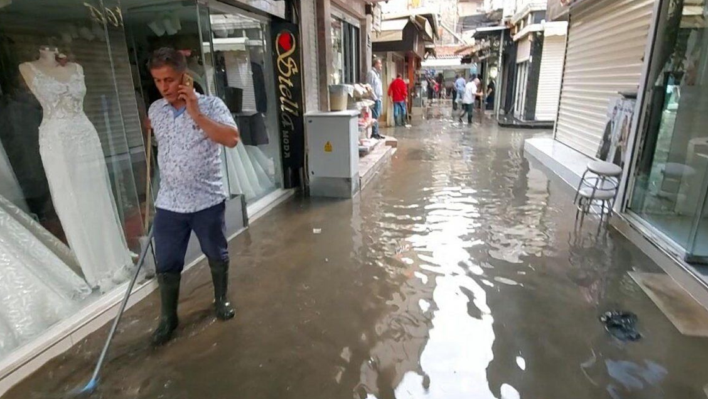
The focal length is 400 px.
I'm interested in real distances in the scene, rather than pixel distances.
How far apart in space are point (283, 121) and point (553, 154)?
464cm

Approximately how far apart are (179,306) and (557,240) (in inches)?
133

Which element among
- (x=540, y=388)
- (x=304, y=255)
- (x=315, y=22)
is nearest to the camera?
(x=540, y=388)

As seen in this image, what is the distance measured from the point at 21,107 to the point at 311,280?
94.8 inches

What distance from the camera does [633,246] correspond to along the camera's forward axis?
3690 millimetres

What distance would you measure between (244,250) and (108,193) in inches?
48.2

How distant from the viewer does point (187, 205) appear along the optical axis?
234cm

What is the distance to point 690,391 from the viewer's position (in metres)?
2.01

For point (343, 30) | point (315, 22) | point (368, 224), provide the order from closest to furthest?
point (368, 224)
point (315, 22)
point (343, 30)

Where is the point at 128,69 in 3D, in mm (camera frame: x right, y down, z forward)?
(-1839, -1060, 3256)

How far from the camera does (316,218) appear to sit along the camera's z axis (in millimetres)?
4608

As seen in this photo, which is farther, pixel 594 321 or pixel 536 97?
pixel 536 97

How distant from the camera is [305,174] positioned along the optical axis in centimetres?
561

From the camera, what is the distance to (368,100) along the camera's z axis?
7806 mm

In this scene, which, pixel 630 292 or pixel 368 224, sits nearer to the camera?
pixel 630 292

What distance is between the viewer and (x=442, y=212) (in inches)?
186

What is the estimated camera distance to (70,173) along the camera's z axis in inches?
106

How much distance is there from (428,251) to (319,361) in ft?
5.51

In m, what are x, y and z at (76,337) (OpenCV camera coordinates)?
(-1.69, 0.83, 2.44)

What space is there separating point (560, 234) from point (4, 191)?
455cm

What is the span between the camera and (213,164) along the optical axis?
2406 millimetres

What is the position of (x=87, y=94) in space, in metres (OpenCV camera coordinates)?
(-1.92, -0.76, 2.89)

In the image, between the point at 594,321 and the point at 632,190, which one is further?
the point at 632,190
